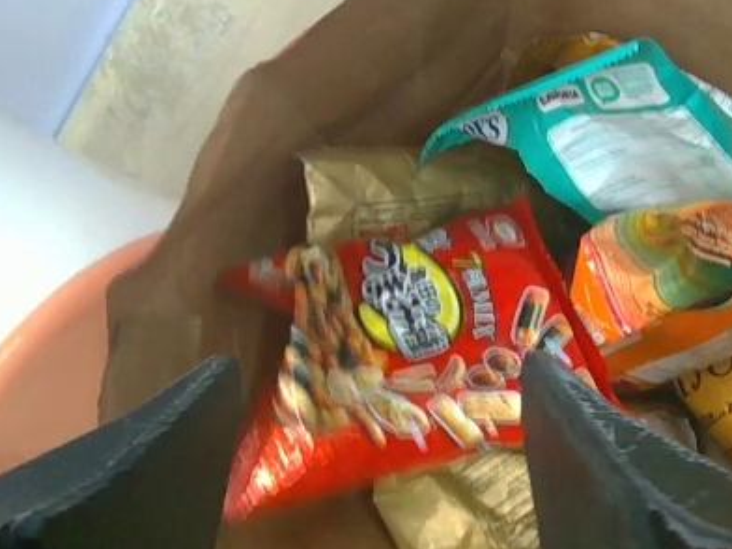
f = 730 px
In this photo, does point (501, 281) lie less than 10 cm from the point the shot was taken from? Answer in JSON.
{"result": false}
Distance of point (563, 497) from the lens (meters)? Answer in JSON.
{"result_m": 0.101}
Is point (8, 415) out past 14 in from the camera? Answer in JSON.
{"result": false}
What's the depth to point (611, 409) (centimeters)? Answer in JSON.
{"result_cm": 10.7}
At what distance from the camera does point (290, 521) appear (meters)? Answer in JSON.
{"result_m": 0.260}
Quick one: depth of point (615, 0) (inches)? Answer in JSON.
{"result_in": 11.4}
